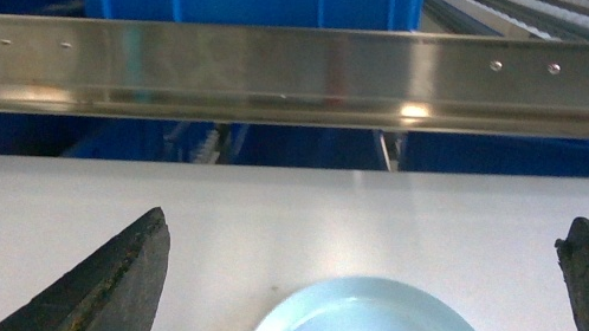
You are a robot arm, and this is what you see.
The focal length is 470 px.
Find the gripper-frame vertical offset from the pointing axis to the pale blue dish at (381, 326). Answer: Down by 25.8 centimetres.
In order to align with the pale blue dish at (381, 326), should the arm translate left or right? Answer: Right.
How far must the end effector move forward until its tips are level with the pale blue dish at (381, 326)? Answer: Around 16.2 centimetres.
